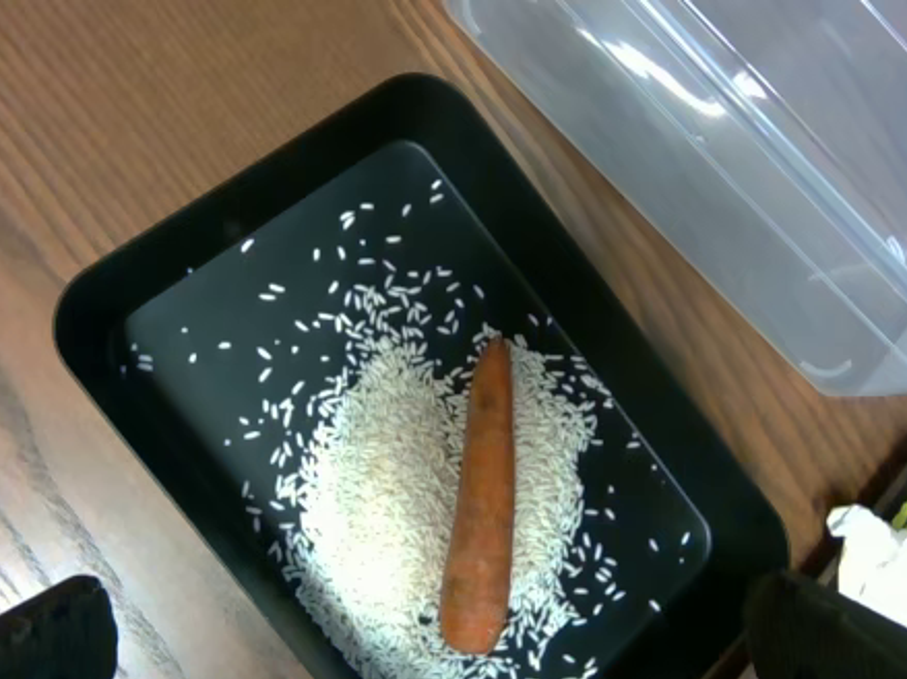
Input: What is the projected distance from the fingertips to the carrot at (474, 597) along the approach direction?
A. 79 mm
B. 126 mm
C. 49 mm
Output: B
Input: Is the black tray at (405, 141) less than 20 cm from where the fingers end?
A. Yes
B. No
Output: B
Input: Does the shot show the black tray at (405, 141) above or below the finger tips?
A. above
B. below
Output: A
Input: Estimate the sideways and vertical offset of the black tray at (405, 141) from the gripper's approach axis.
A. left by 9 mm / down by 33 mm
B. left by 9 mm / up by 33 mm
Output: B
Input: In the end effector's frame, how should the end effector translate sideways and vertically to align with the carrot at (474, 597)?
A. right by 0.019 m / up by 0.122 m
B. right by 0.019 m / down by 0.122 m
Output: B
